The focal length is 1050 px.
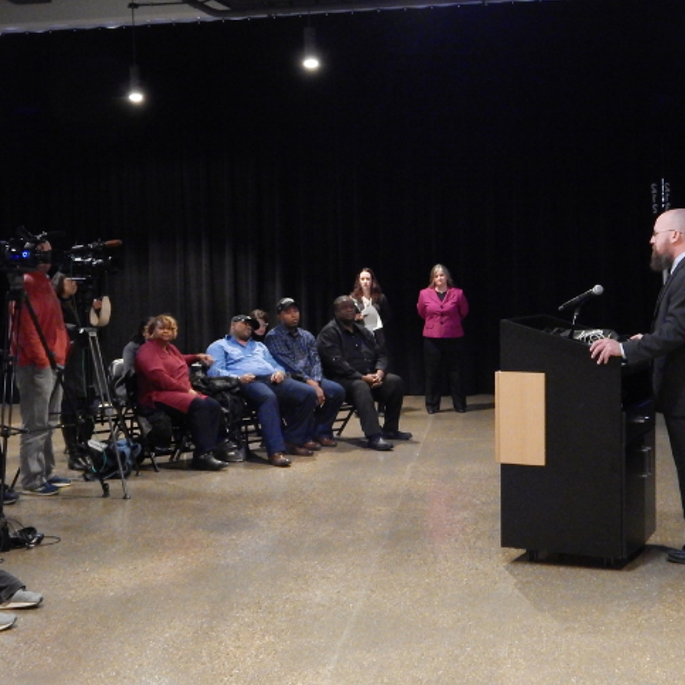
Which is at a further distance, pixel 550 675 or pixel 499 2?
pixel 499 2

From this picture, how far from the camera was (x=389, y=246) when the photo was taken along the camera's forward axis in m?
11.0

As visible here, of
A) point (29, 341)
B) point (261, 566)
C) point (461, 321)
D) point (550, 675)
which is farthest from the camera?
point (461, 321)

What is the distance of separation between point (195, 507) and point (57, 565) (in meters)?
1.26

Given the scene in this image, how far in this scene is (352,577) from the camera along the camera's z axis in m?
4.30

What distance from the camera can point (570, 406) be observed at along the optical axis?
14.0 ft

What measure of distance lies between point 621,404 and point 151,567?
2088mm

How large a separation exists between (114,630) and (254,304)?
7637 mm

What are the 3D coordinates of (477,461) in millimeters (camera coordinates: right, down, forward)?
(890, 786, 6976)

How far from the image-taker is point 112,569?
4515mm

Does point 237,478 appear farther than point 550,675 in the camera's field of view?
Yes

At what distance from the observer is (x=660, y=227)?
14.4ft

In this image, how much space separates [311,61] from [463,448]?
4.05m

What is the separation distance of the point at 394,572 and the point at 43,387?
8.94ft

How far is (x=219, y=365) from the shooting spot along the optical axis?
747cm

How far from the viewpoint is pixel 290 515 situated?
18.0 ft

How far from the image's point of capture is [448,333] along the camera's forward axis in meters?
9.82

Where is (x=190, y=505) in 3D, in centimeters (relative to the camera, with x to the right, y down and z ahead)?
(-83, 90, 581)

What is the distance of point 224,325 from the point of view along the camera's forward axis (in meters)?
11.3

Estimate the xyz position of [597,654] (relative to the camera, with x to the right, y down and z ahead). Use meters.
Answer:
(0.81, 0.99, 3.37)

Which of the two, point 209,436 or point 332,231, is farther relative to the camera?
point 332,231

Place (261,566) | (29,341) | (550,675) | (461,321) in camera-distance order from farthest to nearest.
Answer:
(461,321)
(29,341)
(261,566)
(550,675)

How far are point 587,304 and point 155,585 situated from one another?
7332 mm
